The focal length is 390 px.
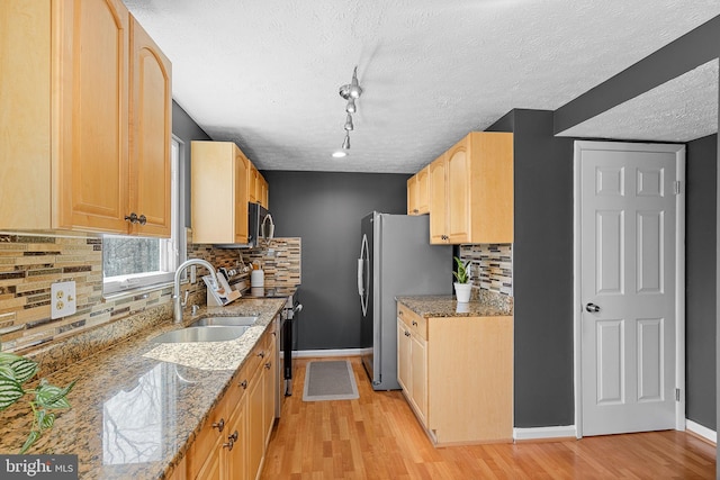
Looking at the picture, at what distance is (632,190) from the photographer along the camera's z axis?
2.79 m

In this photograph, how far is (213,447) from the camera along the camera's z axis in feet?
3.99

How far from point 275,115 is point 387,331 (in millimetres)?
2144

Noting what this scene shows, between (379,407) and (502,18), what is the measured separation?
289cm

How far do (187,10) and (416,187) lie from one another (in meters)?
2.92

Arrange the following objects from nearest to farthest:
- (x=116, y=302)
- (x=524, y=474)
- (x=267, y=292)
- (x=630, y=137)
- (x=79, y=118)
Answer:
(x=79, y=118), (x=116, y=302), (x=524, y=474), (x=630, y=137), (x=267, y=292)

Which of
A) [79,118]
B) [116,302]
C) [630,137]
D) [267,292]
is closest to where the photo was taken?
[79,118]

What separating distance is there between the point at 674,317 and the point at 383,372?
7.67 feet

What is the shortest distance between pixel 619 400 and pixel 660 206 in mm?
1439

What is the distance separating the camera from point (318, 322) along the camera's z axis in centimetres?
475

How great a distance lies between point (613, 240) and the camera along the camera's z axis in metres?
2.76

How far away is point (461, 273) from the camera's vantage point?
10.4ft

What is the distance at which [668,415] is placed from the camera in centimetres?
284

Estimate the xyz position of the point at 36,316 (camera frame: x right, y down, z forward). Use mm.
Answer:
(-1088, 257, 1305)

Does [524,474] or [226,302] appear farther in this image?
[226,302]

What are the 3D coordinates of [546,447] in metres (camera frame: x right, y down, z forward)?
(1.25, 1.40, 2.60)

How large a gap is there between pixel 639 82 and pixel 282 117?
2.16m

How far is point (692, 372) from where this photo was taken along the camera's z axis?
2.82 meters

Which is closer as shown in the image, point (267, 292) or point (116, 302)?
point (116, 302)

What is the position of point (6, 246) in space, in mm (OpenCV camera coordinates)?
(-1084, 21, 1188)

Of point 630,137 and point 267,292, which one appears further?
point 267,292

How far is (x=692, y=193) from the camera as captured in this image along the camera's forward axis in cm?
282

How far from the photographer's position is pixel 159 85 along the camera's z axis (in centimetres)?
154
